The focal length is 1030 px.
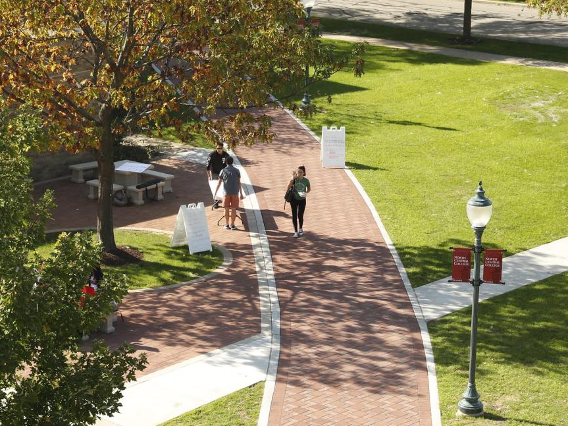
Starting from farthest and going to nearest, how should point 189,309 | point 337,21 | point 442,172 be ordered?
point 337,21 → point 442,172 → point 189,309

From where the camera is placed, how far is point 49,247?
1966 cm

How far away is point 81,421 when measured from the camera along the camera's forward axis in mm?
9310

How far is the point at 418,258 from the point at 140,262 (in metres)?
5.31

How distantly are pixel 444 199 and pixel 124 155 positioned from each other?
8.11 meters

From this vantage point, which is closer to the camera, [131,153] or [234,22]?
[234,22]

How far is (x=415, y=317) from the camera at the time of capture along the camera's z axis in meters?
17.1

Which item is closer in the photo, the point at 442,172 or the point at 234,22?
the point at 234,22

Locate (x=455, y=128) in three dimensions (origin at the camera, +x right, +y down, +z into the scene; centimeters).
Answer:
(484, -238, 2912)

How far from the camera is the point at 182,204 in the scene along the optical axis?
23167mm

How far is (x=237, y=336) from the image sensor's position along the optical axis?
1642 centimetres

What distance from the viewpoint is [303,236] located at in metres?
21.1

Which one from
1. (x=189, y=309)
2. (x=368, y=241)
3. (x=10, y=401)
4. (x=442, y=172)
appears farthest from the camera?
(x=442, y=172)

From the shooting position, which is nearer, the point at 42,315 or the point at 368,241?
the point at 42,315

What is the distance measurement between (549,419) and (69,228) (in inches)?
446

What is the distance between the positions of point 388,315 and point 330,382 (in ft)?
8.87

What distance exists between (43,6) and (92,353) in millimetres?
9727

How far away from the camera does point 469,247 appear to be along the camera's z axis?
66.8 feet

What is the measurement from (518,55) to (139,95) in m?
22.2

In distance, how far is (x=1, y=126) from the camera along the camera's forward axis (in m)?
9.51

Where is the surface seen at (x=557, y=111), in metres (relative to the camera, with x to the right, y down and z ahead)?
(8.00, -2.96, 30.05)

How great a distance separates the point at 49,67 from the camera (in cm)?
1819

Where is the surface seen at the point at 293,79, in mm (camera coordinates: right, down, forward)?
(200, -2692, 20838)
